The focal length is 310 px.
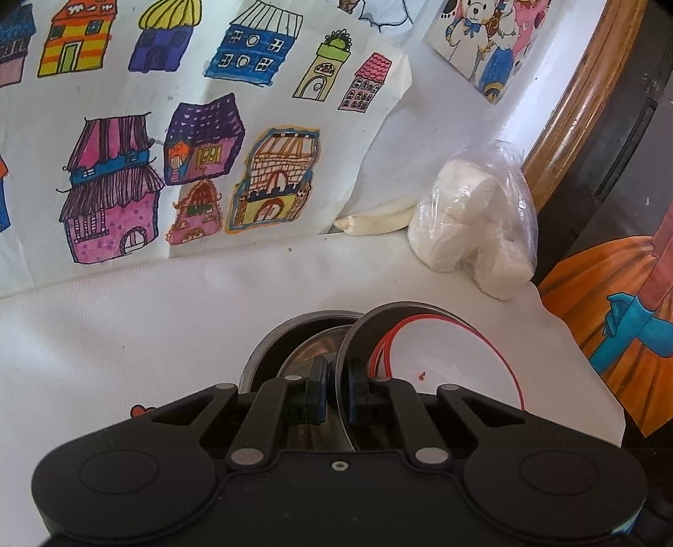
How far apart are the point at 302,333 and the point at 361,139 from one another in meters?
0.20

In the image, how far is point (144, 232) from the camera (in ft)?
0.66

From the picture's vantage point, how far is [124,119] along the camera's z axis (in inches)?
5.27

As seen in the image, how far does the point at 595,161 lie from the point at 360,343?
2.501 ft

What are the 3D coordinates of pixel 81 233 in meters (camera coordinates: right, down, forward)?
(-0.179, -0.039, 0.161)

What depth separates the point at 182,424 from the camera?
0.241ft

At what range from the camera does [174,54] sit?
12.4cm

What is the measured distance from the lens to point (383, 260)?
357 mm

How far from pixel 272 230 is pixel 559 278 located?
71.3 centimetres

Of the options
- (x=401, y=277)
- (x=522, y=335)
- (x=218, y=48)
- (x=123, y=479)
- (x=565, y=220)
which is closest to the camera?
(x=123, y=479)

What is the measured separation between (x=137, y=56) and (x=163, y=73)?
0.02 meters

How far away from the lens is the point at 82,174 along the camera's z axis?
0.14 meters

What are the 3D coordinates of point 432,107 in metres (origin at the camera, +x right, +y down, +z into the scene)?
(0.109, -0.214, 0.312)

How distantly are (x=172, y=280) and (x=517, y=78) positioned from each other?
0.56 m

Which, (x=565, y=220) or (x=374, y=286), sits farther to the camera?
(x=565, y=220)

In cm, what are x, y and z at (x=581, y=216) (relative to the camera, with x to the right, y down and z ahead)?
(57.6, -17.3, 56.9)

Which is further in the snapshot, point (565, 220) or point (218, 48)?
point (565, 220)

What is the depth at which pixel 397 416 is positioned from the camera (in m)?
0.08

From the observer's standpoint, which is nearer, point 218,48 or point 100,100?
point 100,100

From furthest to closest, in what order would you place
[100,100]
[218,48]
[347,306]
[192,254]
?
1. [347,306]
2. [192,254]
3. [218,48]
4. [100,100]

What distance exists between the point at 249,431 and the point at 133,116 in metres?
0.18

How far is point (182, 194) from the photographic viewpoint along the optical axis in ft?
0.67

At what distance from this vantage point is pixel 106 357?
153mm
